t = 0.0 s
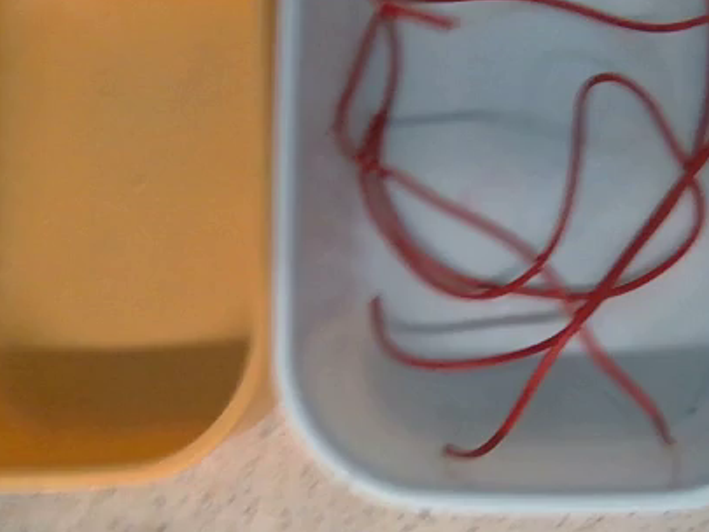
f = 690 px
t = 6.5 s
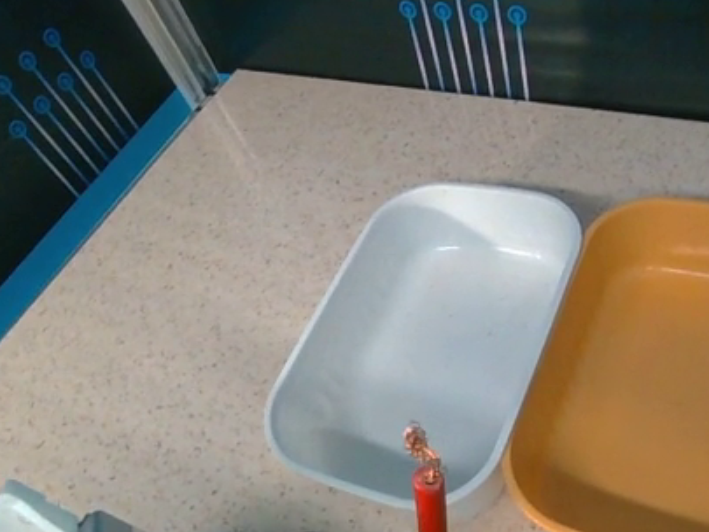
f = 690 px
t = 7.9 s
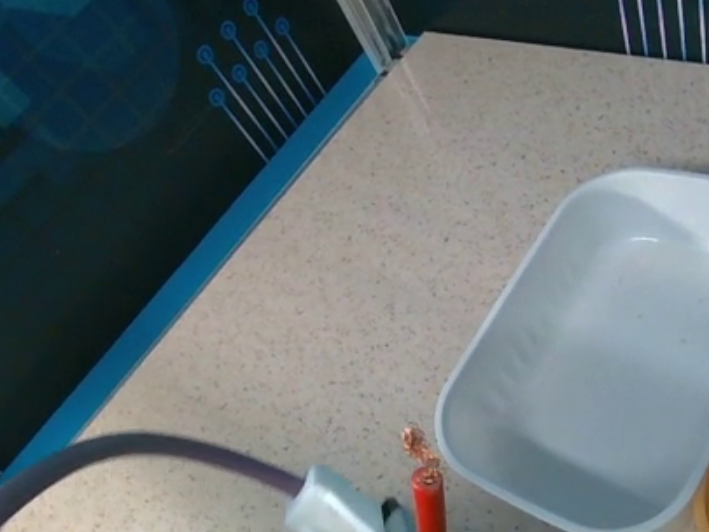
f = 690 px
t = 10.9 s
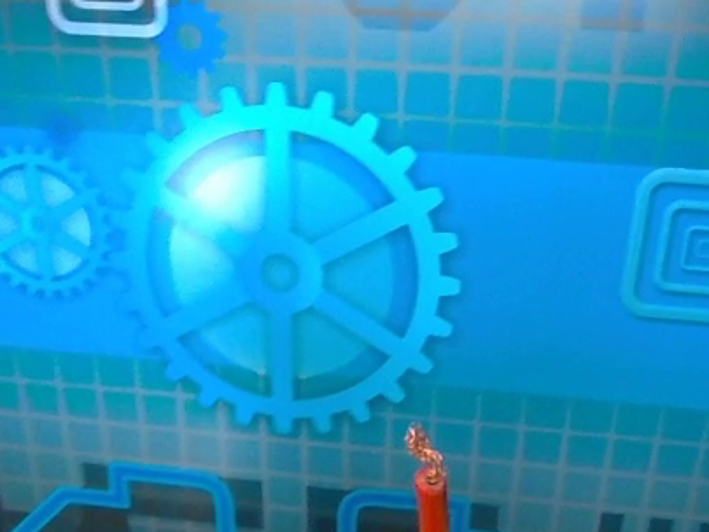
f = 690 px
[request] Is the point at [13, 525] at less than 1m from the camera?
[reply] Yes.
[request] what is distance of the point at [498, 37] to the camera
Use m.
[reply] Around 0.484m.
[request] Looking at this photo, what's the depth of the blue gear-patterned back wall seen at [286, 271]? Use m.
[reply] Around 0.566m.
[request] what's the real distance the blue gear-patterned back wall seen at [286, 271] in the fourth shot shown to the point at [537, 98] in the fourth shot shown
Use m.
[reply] Around 0.236m.
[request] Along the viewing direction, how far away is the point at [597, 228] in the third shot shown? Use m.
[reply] Around 0.485m.
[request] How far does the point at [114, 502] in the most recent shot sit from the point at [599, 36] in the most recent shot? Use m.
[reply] Around 0.582m.
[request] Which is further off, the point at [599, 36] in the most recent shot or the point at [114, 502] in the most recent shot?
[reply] The point at [114, 502] in the most recent shot.
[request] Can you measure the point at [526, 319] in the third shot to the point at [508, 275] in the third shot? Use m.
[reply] Around 0.083m.
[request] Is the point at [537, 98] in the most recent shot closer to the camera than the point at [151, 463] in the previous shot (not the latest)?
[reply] Yes.
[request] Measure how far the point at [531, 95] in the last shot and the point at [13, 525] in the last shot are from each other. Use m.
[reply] Around 0.628m.
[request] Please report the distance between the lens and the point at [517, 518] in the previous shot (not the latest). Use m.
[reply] Around 0.417m.
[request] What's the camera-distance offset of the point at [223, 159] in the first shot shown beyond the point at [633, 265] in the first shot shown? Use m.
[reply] Around 0.050m.
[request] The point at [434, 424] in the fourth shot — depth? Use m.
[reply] Around 0.572m.
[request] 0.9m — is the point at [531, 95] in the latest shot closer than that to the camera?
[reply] Yes.
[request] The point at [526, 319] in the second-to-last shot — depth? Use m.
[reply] Around 0.462m.
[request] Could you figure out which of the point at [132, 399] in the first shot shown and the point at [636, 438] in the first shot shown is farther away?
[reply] The point at [132, 399] in the first shot shown.
